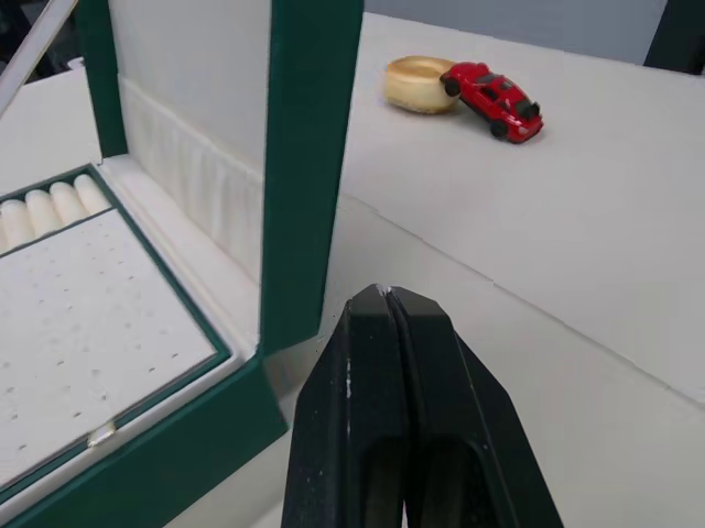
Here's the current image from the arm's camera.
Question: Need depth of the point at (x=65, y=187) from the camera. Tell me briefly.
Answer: The point at (x=65, y=187) lies at roughly 27.5 centimetres from the camera.

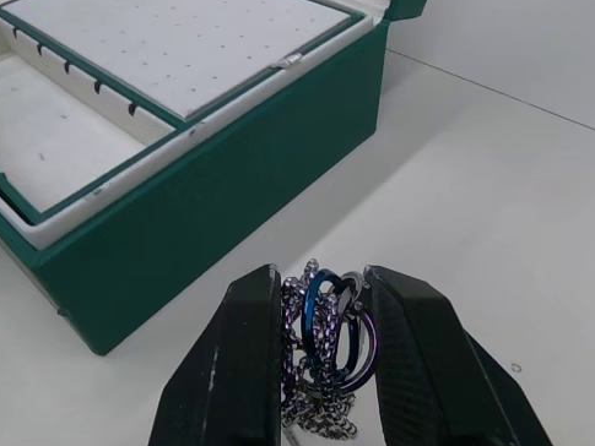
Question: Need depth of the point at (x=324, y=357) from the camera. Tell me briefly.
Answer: The point at (x=324, y=357) lies at roughly 8.8 centimetres from the camera.

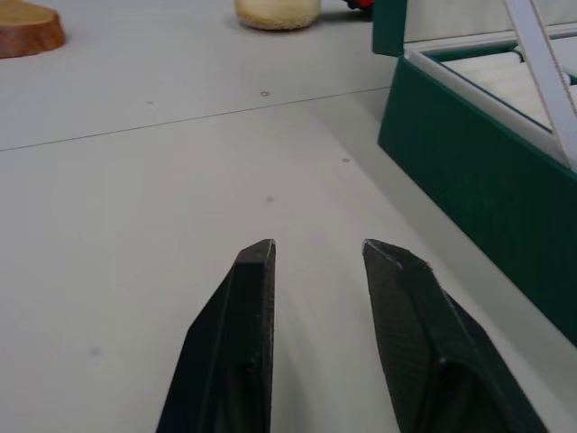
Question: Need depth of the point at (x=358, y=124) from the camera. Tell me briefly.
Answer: The point at (x=358, y=124) lies at roughly 26.1 centimetres from the camera.

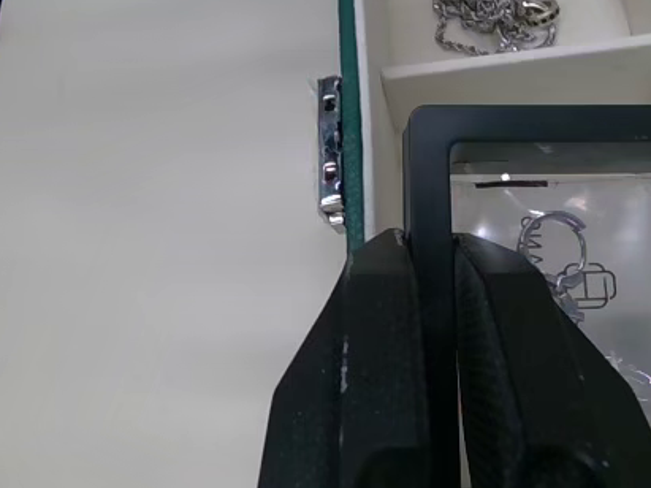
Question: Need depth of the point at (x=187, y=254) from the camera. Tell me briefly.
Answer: The point at (x=187, y=254) lies at roughly 21.4 centimetres from the camera.

